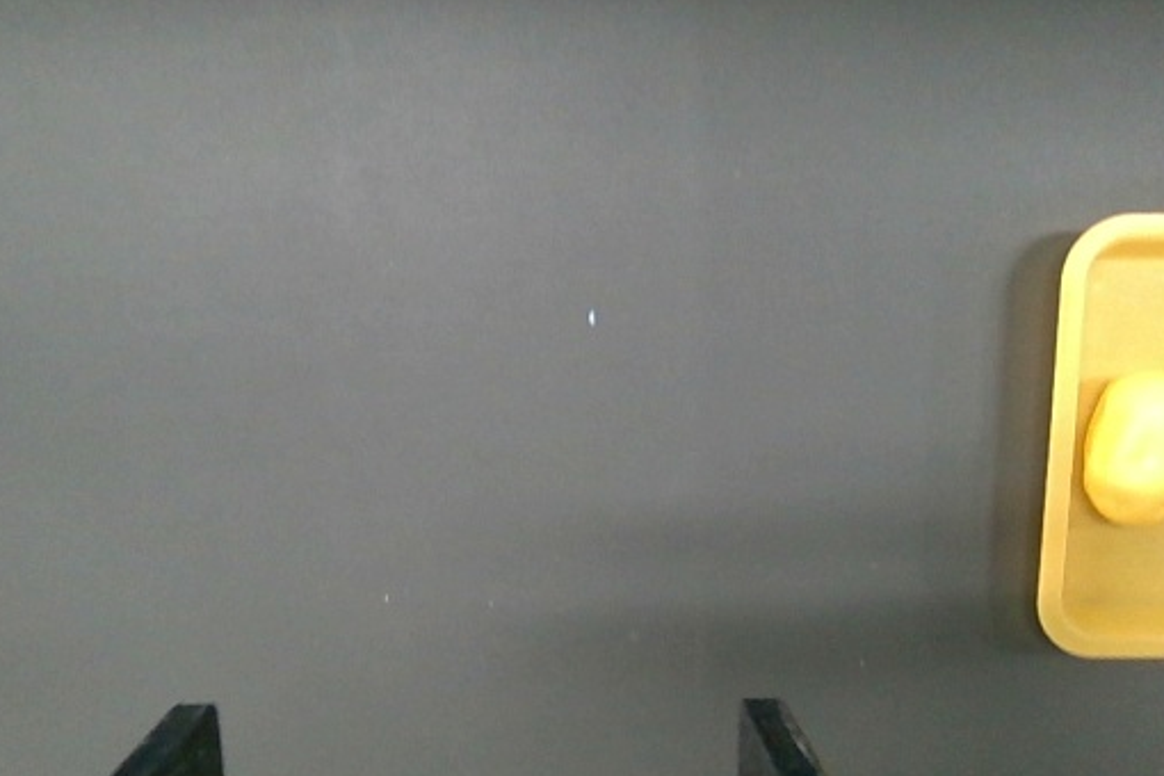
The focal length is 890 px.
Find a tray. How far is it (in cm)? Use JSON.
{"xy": [1158, 288], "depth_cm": 53.0}
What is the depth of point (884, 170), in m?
0.528
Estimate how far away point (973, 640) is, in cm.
56.7
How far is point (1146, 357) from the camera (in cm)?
53.6
